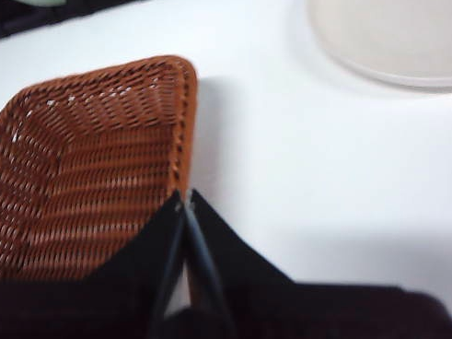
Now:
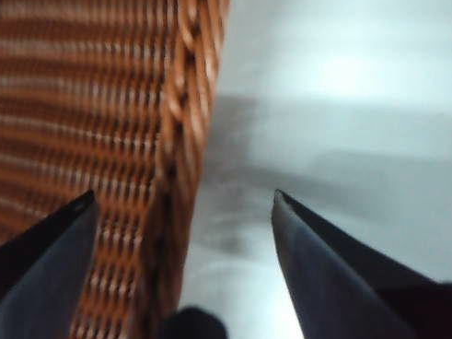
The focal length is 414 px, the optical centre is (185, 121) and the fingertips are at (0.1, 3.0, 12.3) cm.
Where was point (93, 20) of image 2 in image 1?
[120, 165]
